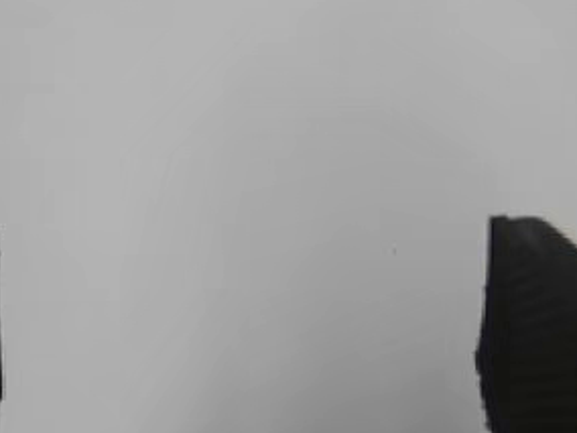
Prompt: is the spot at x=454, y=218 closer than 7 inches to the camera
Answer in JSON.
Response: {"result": false}

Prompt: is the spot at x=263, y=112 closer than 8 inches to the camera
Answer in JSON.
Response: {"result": false}

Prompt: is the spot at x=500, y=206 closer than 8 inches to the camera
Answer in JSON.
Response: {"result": false}

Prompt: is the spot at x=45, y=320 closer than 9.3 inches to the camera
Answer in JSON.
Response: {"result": false}

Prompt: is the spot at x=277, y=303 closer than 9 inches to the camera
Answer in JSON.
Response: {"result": false}

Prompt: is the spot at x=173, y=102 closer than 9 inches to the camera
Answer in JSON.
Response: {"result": false}

